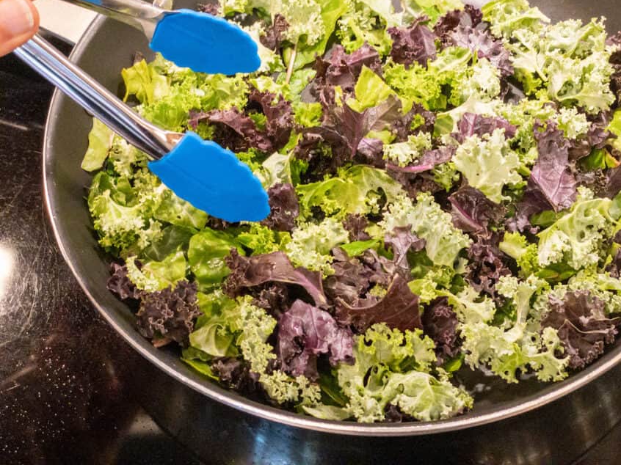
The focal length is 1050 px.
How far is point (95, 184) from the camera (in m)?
0.201
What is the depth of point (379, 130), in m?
0.203
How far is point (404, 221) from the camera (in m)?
0.192
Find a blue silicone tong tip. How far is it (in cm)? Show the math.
Position in the image: (167, 148)
Opposite edges: (21, 47), (264, 218)
Span in pixels = √((264 − 21)² + (218 − 47)²) = 297 px
Real span ≈ 4.8 cm
Distance from the camera = focal length × real span ÷ span in pixels = 1050 × 4.8 ÷ 297 = 17.0 cm
